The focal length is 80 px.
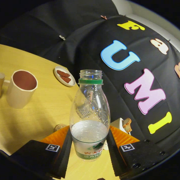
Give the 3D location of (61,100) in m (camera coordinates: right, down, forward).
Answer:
(-0.164, 0.067, 0.446)

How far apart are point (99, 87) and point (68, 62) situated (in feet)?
2.814

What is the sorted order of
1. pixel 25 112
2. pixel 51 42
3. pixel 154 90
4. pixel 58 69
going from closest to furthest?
1. pixel 25 112
2. pixel 154 90
3. pixel 58 69
4. pixel 51 42

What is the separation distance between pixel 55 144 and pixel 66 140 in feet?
0.061

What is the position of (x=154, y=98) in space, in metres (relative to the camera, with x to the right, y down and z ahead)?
(0.522, 0.069, 0.512)

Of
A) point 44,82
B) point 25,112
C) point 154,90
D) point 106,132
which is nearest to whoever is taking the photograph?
point 106,132

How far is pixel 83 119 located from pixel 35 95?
1.081ft

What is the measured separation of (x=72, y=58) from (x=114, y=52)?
45.1 centimetres

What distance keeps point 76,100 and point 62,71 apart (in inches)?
25.31

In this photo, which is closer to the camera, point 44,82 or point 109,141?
point 109,141

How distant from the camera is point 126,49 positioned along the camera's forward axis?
607 millimetres

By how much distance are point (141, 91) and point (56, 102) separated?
23.92 inches

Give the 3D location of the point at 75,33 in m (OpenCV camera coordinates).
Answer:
(-0.182, -0.809, 0.773)

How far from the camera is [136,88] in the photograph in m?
0.569

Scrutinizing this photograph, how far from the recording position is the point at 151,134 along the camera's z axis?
485mm

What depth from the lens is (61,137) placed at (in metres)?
0.091

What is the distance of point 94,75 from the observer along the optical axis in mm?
96

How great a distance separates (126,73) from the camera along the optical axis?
0.600 metres

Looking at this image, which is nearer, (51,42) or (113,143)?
(113,143)

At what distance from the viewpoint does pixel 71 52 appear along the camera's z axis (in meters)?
0.832

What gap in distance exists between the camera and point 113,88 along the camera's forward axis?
62.9 centimetres

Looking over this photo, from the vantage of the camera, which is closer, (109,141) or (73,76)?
(109,141)

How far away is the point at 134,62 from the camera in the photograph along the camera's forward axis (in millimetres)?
582
